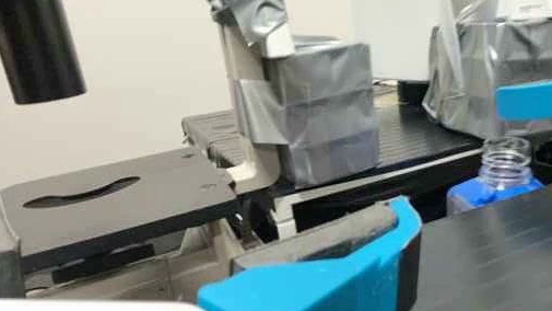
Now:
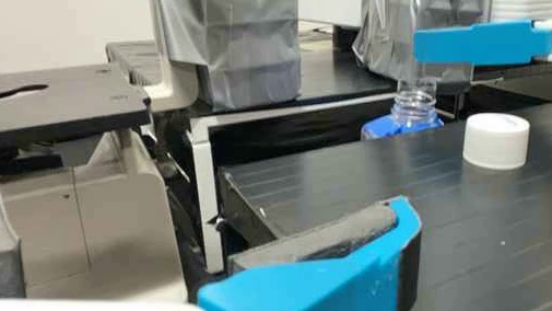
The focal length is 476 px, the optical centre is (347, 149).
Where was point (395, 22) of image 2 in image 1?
[469, 77]
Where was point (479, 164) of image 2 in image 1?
out of view
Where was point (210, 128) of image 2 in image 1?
[294, 206]
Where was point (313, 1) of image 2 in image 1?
[376, 60]
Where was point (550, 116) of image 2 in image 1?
out of view
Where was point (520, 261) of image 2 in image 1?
out of view
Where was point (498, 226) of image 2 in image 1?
out of view
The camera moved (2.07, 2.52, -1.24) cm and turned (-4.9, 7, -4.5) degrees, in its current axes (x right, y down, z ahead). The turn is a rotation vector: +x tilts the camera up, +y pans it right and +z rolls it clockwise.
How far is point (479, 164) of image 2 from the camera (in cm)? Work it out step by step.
Match in image 1: out of view, so can't triangulate
Depth: about 29.9 cm
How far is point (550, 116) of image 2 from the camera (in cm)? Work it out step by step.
Match in image 1: out of view, so can't triangulate
Depth: about 39.8 cm
